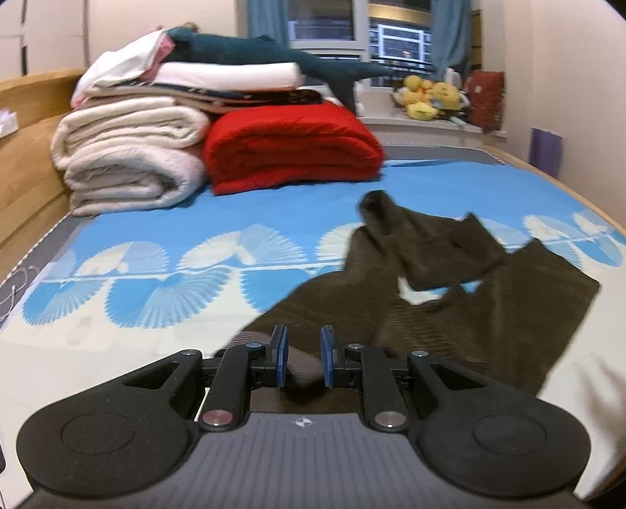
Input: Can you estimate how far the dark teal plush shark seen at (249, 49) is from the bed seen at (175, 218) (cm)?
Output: Around 65.3 centimeters
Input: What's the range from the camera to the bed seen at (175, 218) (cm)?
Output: Around 77.4 centimeters
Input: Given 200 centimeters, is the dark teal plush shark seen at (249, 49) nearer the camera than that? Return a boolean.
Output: True
